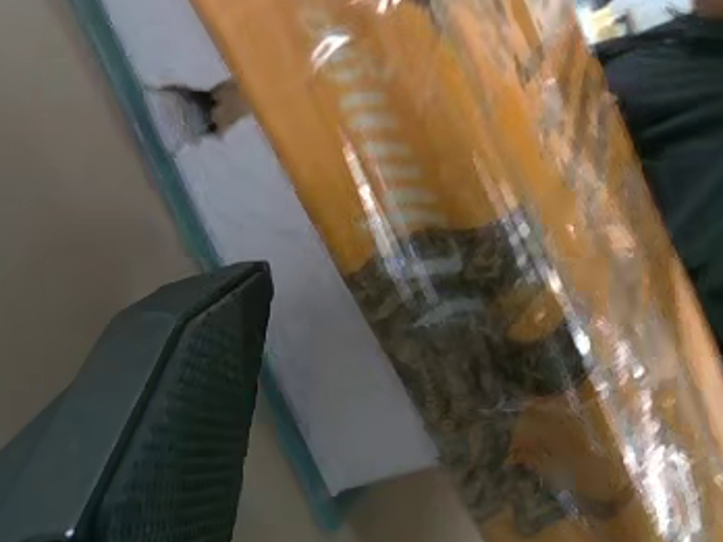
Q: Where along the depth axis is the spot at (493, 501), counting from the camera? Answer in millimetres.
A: 95 mm
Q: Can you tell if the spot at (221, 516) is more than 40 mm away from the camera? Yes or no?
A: Yes
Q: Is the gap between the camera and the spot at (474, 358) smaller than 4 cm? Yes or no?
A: No
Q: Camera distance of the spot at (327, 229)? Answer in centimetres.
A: 8.9 cm
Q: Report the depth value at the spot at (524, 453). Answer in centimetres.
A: 9.7 cm
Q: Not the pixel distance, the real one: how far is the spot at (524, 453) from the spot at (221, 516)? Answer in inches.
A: 1.4 in
